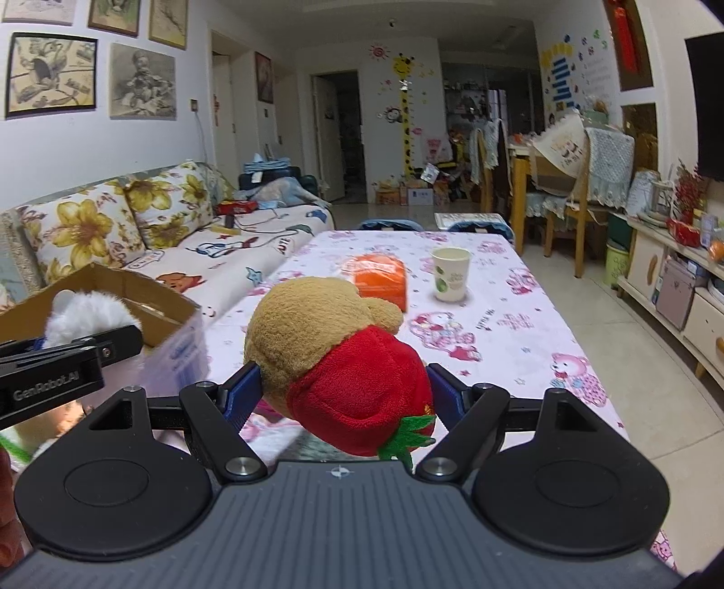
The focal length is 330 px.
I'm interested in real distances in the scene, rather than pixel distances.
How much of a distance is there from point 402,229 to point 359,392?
0.990m

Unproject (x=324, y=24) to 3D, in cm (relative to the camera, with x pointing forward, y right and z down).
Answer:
(280.5, -19.8, -280.4)

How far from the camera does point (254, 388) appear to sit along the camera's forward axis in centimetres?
11.8

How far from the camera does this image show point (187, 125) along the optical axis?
180.9 cm

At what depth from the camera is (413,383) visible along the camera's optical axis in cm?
11.4

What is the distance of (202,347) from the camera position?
1.126 feet

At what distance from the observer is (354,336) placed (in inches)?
4.70

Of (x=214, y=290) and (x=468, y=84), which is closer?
(x=214, y=290)

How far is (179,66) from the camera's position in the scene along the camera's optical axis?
1609 mm

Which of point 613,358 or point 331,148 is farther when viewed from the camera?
point 331,148

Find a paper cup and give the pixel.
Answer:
(450, 274)

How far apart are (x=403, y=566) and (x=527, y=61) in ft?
17.440

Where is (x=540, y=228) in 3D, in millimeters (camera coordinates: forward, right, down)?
(2075, 1408, -414)

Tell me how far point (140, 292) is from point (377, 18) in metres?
3.718

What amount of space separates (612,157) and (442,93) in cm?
284.7

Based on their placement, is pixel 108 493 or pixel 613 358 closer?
pixel 108 493

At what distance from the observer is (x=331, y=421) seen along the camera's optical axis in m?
0.110

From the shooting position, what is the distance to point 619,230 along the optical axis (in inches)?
52.16

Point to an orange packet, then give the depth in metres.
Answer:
(380, 277), 0.503 metres

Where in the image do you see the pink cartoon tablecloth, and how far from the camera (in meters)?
(512, 317), 0.466 meters
